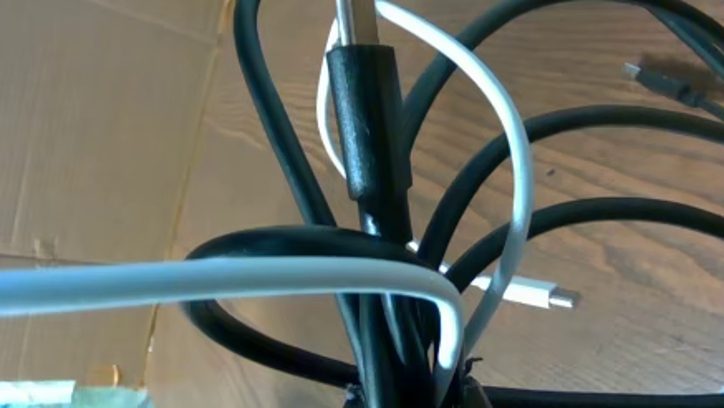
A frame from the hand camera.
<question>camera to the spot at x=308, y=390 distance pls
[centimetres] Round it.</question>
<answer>47 centimetres</answer>
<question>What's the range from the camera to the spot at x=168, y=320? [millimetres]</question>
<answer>862 millimetres</answer>
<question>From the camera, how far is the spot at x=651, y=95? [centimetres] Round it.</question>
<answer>25 centimetres</answer>
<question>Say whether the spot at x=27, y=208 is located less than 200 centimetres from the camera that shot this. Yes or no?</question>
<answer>yes</answer>
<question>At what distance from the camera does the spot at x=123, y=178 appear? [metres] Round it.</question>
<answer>0.85 metres</answer>
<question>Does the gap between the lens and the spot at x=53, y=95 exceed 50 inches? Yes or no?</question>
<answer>no</answer>
